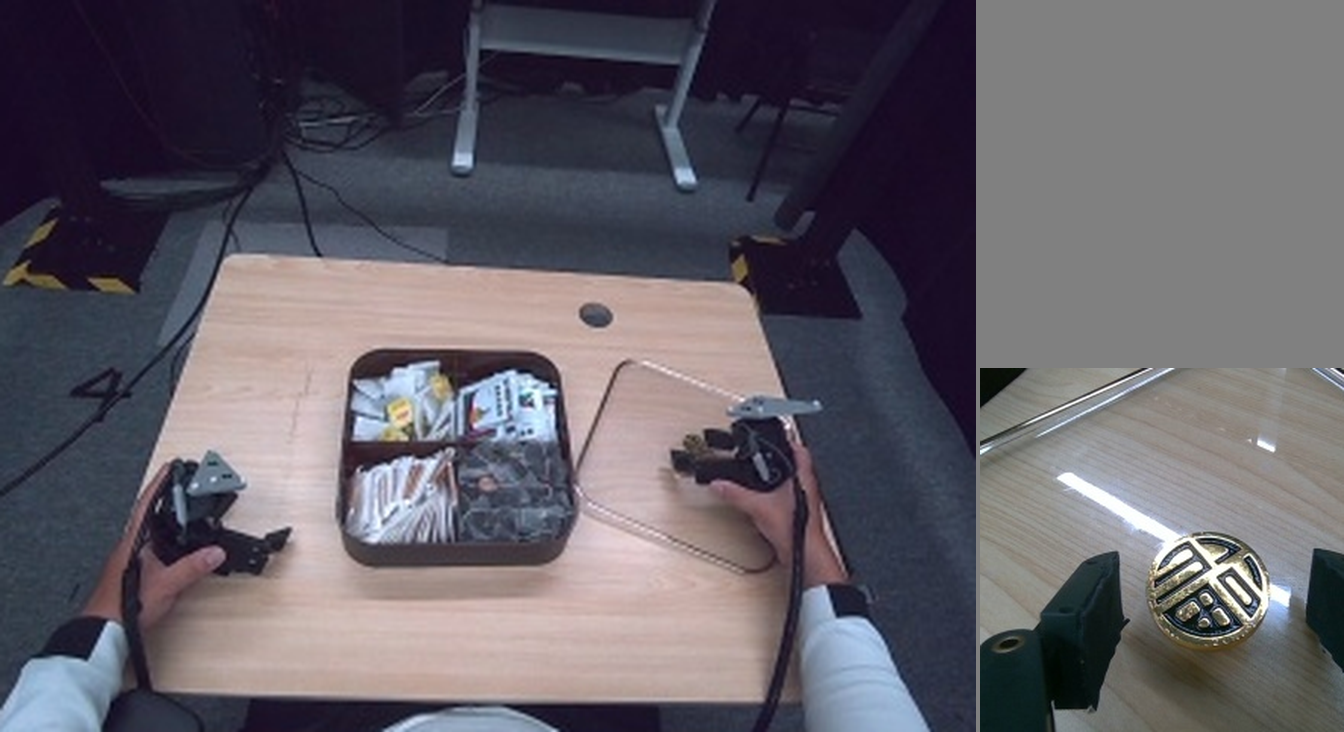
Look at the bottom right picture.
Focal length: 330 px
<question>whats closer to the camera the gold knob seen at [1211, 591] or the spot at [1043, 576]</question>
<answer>The gold knob seen at [1211, 591].</answer>
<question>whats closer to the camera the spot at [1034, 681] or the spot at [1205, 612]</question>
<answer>The spot at [1034, 681].</answer>
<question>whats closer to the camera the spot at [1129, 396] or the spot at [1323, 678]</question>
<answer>The spot at [1323, 678].</answer>
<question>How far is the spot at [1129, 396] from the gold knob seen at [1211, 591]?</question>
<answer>4.9 in.</answer>
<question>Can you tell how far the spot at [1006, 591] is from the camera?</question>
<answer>5.1 in.</answer>
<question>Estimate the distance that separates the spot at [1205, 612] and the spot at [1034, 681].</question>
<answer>2.2 in.</answer>
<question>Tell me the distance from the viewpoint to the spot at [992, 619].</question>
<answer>4.9 in.</answer>
